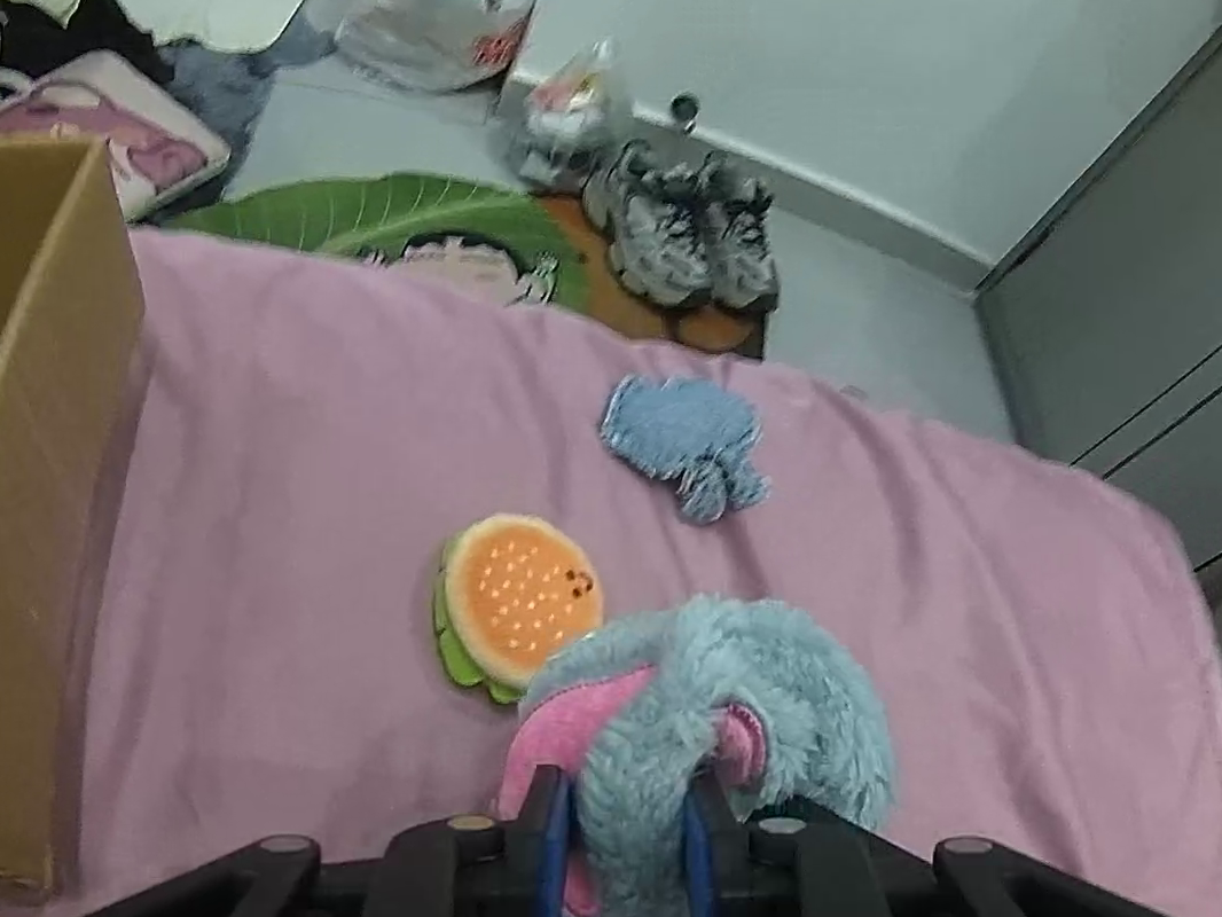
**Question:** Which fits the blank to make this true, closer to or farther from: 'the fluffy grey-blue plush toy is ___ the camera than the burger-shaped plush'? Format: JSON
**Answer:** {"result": "closer to"}

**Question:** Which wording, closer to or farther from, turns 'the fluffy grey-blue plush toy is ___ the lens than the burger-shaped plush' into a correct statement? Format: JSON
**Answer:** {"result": "closer to"}

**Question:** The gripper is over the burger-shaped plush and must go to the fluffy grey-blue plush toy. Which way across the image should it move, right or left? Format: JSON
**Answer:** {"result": "right"}

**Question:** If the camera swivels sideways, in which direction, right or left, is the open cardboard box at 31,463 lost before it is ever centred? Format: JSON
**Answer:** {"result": "right"}

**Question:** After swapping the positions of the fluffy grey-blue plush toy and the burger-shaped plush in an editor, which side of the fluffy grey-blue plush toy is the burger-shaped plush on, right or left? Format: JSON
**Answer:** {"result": "right"}

